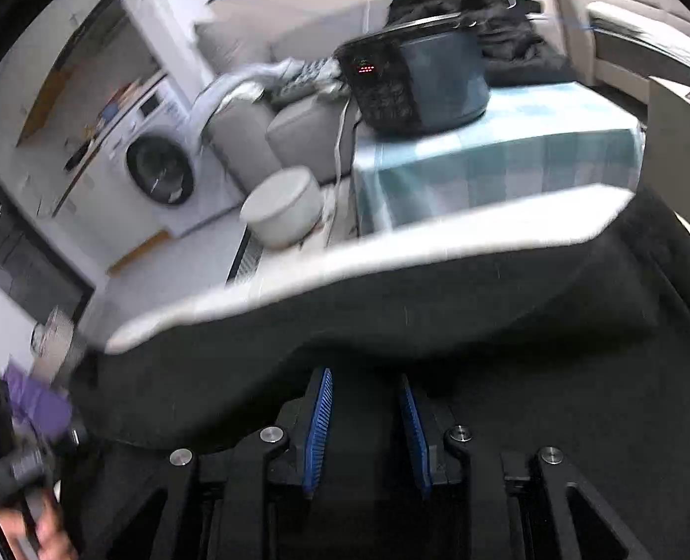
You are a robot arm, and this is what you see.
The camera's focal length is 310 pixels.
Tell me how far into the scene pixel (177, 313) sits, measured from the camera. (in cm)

27.7cm.

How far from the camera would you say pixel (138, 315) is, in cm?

149.7cm.

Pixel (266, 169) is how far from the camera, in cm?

135.0cm.

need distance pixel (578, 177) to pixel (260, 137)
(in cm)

124.4cm.

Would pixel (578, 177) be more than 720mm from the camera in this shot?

No.

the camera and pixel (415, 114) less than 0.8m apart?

Yes.

